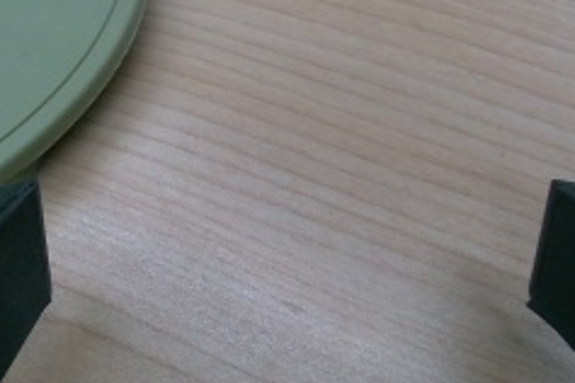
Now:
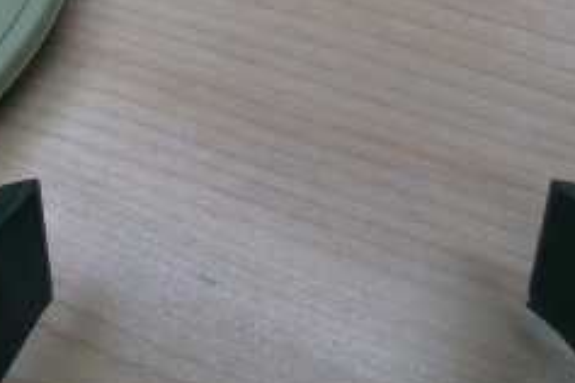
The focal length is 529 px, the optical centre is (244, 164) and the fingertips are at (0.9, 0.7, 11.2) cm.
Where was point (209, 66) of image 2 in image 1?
[284, 87]
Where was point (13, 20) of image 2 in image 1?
[97, 37]
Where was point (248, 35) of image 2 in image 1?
[322, 57]
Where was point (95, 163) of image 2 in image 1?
[173, 183]
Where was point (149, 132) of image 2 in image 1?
[227, 153]
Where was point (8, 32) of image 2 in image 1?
[92, 49]
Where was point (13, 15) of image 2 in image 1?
[96, 32]
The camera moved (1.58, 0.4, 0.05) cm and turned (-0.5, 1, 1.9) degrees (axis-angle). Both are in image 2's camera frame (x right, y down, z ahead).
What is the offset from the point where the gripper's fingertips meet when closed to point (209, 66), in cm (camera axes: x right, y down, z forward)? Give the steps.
In image 1: (284, 87)
Lens distortion: small
Without the rotation = (284, 87) rotated by (0.5, -1, -1.9) degrees = (272, 81)
Parallax in x = 272 − 209 = 63 px
Pixels from centre = 272 − 244 = 28 px
Depth = (focal length × move right − pixels from centre × move ahead) ÷ parallax = (529 × 1.58 − 28 × 0.05) ÷ 63 = (835.82 − 1.4) ÷ 63 = 834.42 ÷ 63 = 13.2 cm
Right of the camera = (x − centre x) × depth ÷ focal length = (209 − 244) × 13.2 ÷ 529 = -0.9 cm
Down from the camera = (y − centre y) × depth ÷ focal length = (66 − 164) × 13.2 ÷ 529 = -2.4 cm
From the fingertips = (right, down, depth) − fingertips = (-0.9, -2.4, 13.2) − (0.9, 0.7, 11.2) = (-1.8, -3.1, 2.0) cm
Between the fingers? no
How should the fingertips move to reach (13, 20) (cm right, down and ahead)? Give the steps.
In image 1: (97, 37)
Lens distortion: small
Without the rotation = (97, 37) rotated by (0.5, -1, -1.9) degrees = (82, 37)
Parallax in x = 82 − 13 = 69 px
Pixels from centre = 82 − 244 = -162 px
Depth = (focal length × move right − pixels from centre × move ahead) ÷ parallax = (529 × 1.58 − (-162) × 0.05) ÷ 69 = (835.82 − (-8.1)) ÷ 69 = 843.92 ÷ 69 = 12.2 cm
Right of the camera = (x − centre x) × depth ÷ focal length = (13 − 244) × 12.2 ÷ 529 = -5.3 cm
Down from the camera = (y − centre y) × depth ÷ focal length = (20 − 164) × 12.2 ÷ 529 = -3.3 cm
From the fingertips = (right, down, depth) − fingertips = (-5.3, -3.3, 12.2) − (0.9, 0.7, 11.2) = (-6.2, -4.0, 1.0) cm
Between the fingers? no
